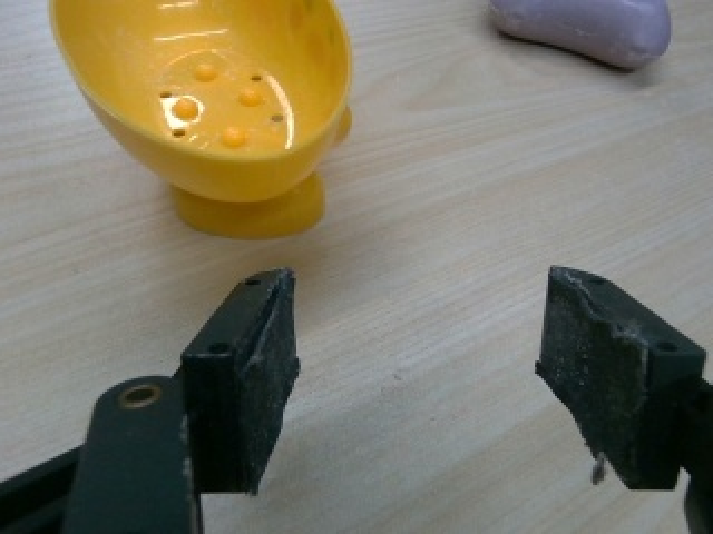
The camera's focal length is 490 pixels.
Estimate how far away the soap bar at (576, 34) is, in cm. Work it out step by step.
True size ≈ 7.8 cm
Edge pixels: (509, 34), (669, 34)
Size in the image = 669 - 509 = 160 px
Distance = focal length · true size / size in the image = 490 · 7.8 / 160 = 23.9 cm
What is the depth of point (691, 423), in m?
0.068
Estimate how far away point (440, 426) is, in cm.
13.4
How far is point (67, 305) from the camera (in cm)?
13.8
